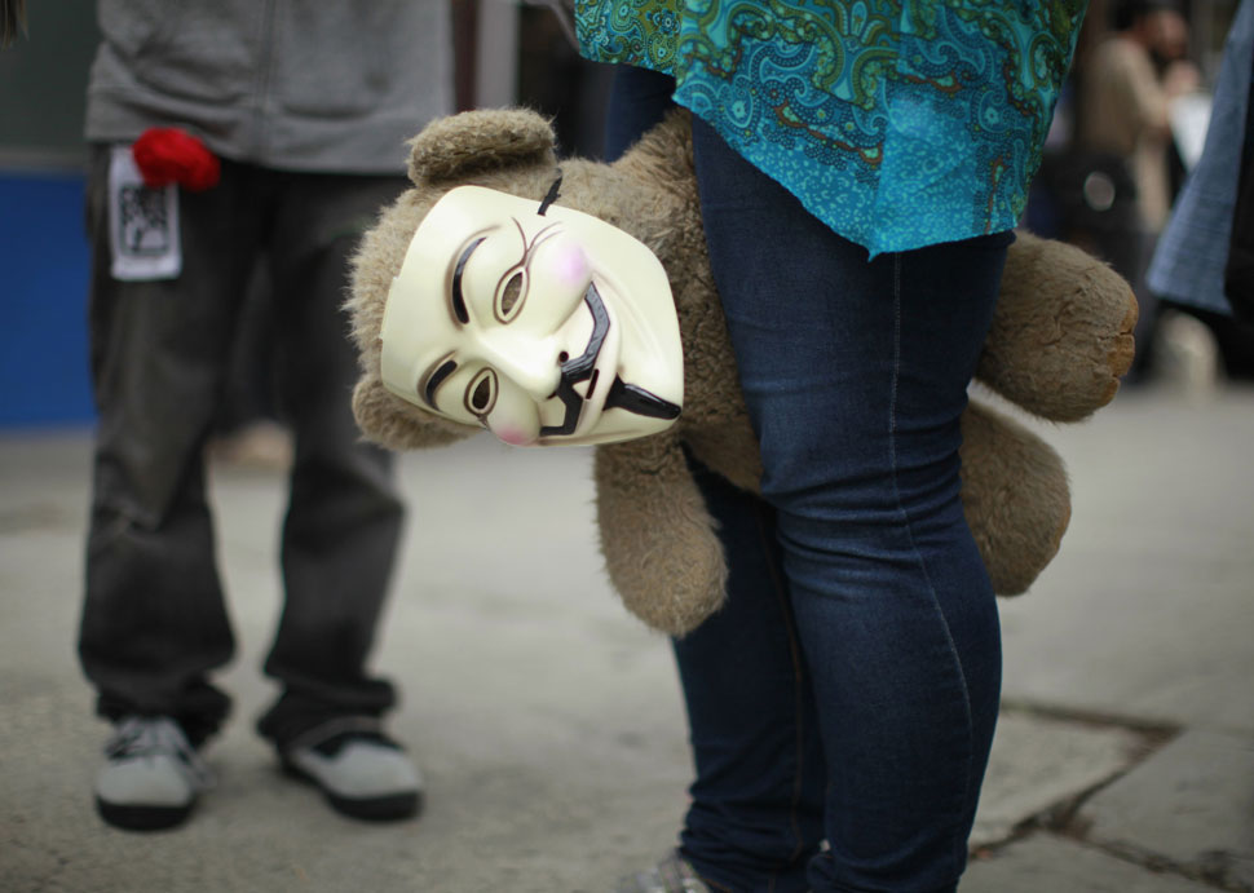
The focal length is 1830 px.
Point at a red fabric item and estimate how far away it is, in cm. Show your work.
Location: (175, 159)
Endpoints: (133, 145), (217, 175)
Size in pixels = √((217 − 133)² + (175 − 145)²) = 89 px
Real size ≈ 8.7 cm
Distance from the camera = focal length × real size ÷ size in pixels = 1830 × 8.7 ÷ 89 = 178.9 cm
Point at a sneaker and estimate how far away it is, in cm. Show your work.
Location: (357, 769)
Endpoints: (294, 741), (420, 801)
Size in pixels = √((420 − 294)² + (801 − 741)²) = 140 px
Real size ≈ 14.4 cm
Distance from the camera = focal length × real size ÷ size in pixels = 1830 × 14.4 ÷ 140 = 188.2 cm
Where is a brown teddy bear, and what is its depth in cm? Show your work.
Location: (652, 472)
Endpoints: (354, 265), (1098, 407)
Size in pixels = √((1098 − 354)² + (407 − 265)²) = 757 px
Real size ≈ 60.5 cm
Distance from the camera = focal length × real size ÷ size in pixels = 1830 × 60.5 ÷ 757 = 146.3 cm
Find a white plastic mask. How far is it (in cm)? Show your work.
Location: (531, 323)
Endpoints: (397, 277), (681, 378)
Size in pixels = √((681 − 397)² + (378 − 277)²) = 301 px
Real size ≈ 22.7 cm
Distance from the camera = focal length × real size ÷ size in pixels = 1830 × 22.7 ÷ 301 = 138.0 cm
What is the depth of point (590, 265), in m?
1.368
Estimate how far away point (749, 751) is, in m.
1.568
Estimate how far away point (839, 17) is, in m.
1.347
